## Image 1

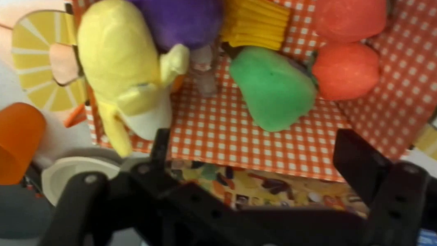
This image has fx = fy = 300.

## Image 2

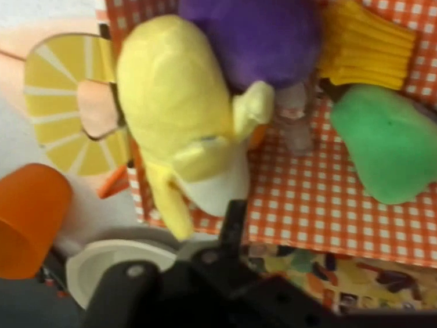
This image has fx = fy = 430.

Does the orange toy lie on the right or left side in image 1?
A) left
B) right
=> A)
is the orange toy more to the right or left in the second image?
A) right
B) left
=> B)
